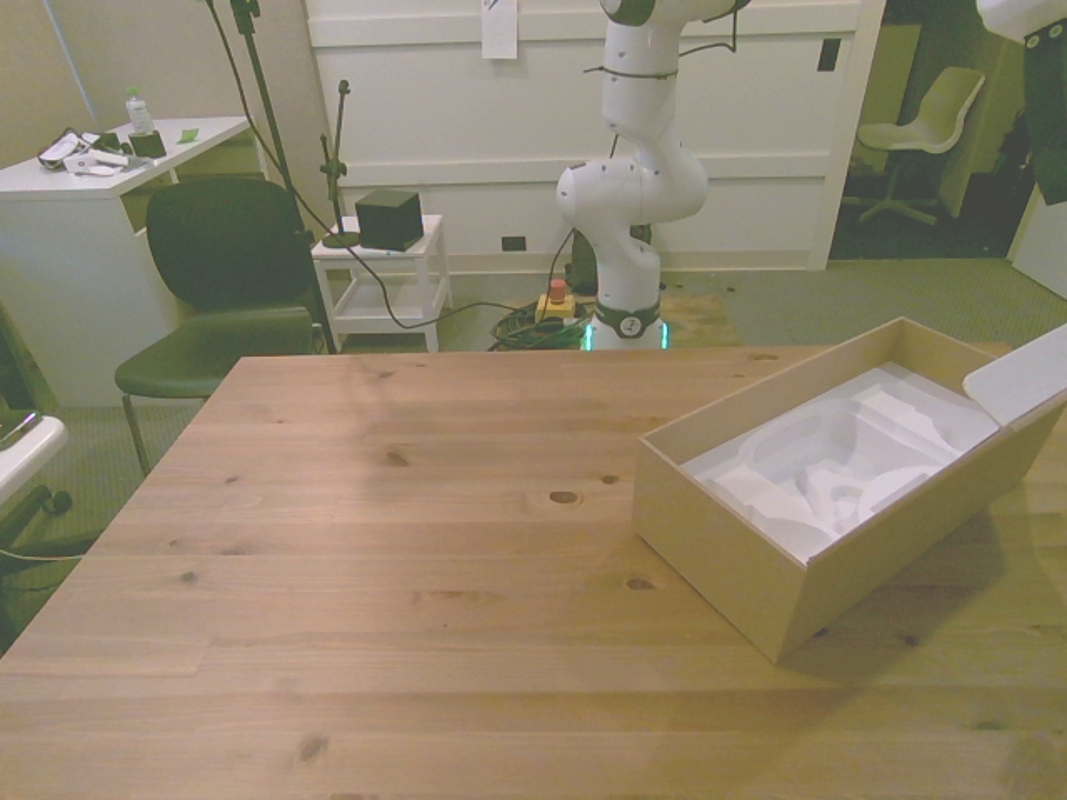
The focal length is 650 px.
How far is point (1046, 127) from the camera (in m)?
0.401
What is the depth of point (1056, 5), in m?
0.374
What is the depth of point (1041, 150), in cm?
40.5
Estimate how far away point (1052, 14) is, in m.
0.380
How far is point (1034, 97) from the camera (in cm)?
40.5
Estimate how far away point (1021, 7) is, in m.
0.378
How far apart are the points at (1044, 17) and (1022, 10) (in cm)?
1.7
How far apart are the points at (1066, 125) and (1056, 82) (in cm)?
2.7
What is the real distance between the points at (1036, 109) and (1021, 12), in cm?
5.8
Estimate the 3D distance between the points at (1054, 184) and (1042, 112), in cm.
4.5
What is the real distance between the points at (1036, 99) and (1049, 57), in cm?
2.3
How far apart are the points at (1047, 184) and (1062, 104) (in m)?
0.045
